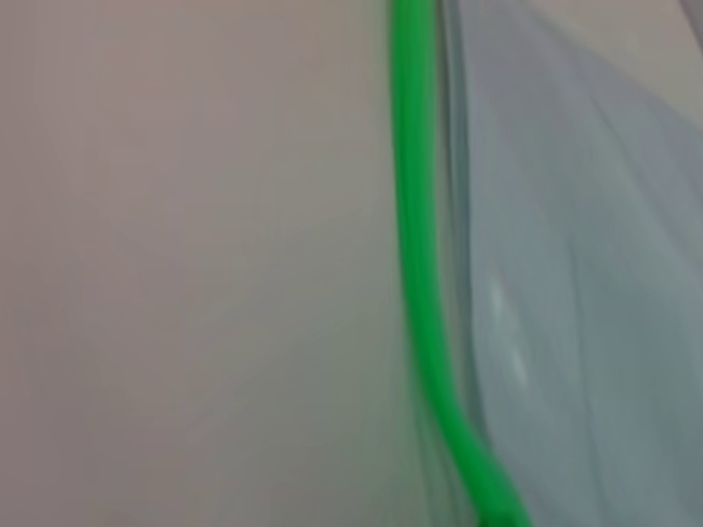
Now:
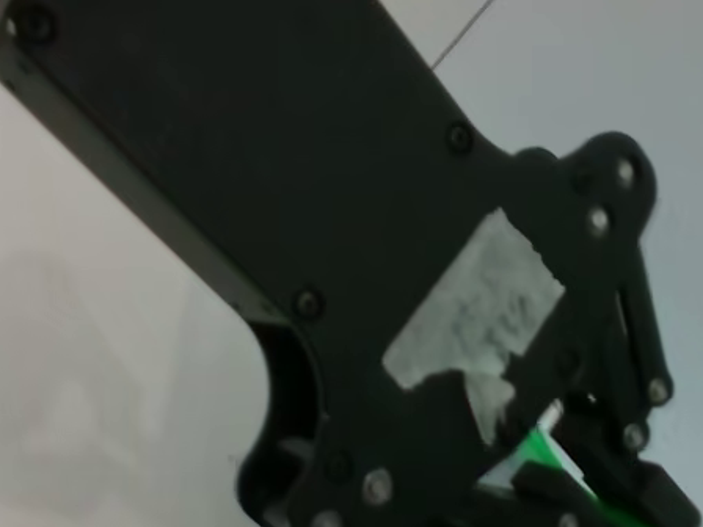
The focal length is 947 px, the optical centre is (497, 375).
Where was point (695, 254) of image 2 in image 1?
out of view
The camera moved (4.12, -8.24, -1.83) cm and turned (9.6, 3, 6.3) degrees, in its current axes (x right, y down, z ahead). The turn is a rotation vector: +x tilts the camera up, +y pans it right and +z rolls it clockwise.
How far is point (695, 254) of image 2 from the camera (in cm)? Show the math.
In image 1: out of view, so can't triangulate
Depth ≈ 49.3 cm
